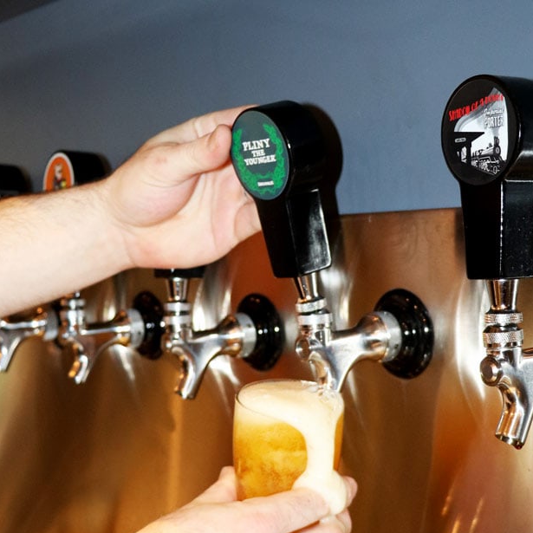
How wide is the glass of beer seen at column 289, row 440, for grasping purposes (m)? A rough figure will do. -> 0.08 meters
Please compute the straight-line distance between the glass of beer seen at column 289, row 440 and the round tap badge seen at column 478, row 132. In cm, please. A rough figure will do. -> 24 centimeters
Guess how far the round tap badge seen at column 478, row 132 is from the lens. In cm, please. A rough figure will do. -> 87 centimeters
